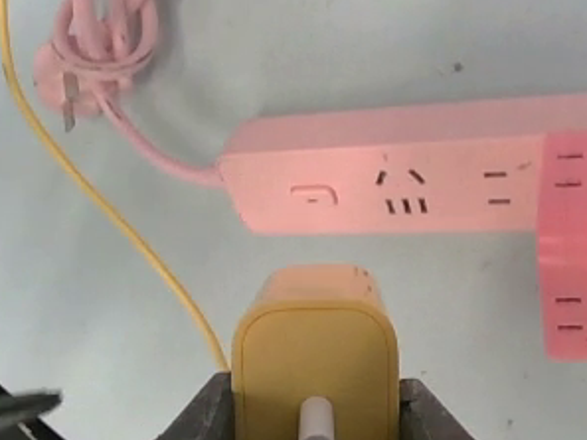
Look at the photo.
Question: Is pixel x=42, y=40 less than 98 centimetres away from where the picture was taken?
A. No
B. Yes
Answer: B

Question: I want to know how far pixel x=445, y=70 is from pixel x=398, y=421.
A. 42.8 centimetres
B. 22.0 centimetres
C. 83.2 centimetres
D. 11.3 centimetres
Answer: B

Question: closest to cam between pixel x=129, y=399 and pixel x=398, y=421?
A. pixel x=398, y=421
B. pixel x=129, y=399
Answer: A

